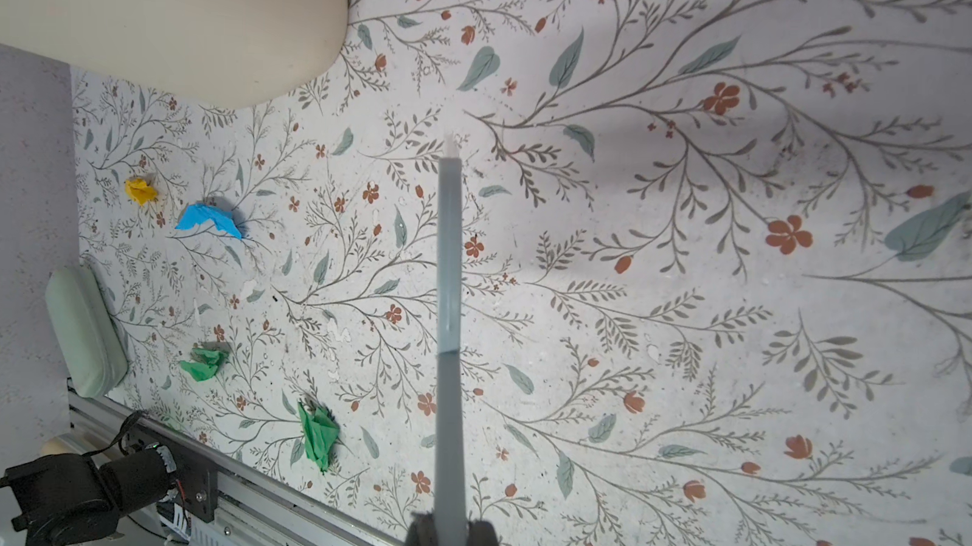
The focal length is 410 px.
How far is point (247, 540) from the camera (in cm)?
46.0
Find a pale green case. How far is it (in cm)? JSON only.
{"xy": [85, 331], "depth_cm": 55.0}
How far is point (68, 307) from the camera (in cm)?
55.5
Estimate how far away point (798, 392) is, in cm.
21.3
